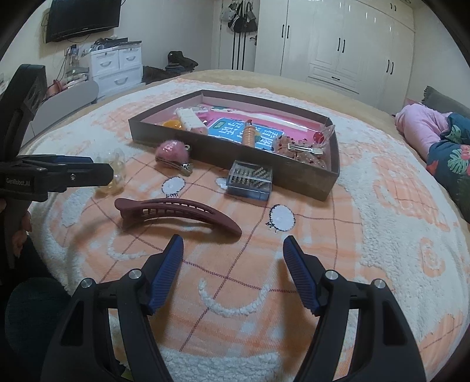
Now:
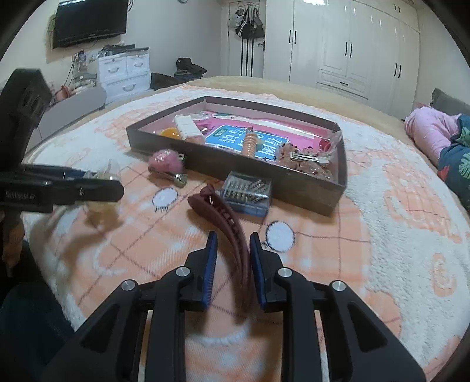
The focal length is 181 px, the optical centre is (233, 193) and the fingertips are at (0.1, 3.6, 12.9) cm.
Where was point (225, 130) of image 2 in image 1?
[223, 122]
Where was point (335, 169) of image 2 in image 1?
[328, 159]
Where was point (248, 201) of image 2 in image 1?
[252, 187]
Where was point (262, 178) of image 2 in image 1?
[264, 166]
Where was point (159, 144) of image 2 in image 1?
[163, 135]
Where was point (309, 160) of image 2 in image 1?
[305, 151]
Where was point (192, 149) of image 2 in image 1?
[197, 139]
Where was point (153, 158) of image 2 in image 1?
[160, 148]
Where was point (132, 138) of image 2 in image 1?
[134, 129]
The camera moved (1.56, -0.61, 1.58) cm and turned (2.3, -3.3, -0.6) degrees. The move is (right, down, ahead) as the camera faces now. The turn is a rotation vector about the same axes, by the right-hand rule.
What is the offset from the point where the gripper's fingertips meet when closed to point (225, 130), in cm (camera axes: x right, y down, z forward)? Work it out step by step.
In image 1: (223, 122)
Lens distortion: small
Without the rotation = (223, 122) rotated by (-2.3, 3.3, 0.6) degrees = (234, 130)
Shift in x = 234 − 225 = 9 px, too small to triangulate
Depth ≈ 30.2 cm
Right of the camera ≈ -1.4 cm
Down from the camera ≈ -11.1 cm
From the fingertips = (right, down, depth) − fingertips = (-1.4, -11.1, 30.2) − (0.1, 3.6, 12.9) = (-1.5, -14.7, 17.3) cm
Would the fingertips close on that exact spot? no
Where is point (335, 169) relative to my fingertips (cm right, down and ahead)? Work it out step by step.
In image 1: (328, 159)
Lens distortion: too large to triangulate
Depth ≈ 19.4 cm
Right of the camera ≈ 12.5 cm
Down from the camera ≈ -2.9 cm
From the fingertips = (right, down, depth) − fingertips = (12.5, -2.9, 19.4) − (0.1, 3.6, 12.9) = (12.4, -6.5, 6.5) cm
Would the fingertips close on that exact spot? no
